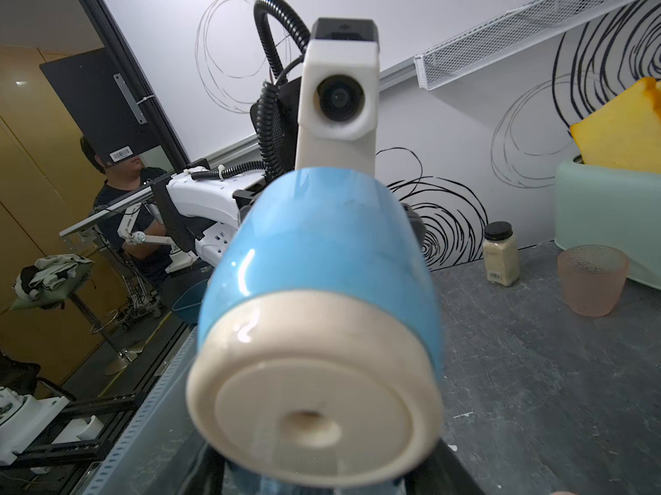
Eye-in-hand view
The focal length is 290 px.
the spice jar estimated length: 11 cm.
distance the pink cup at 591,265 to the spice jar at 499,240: 12 cm.
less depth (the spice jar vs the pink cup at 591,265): The pink cup.
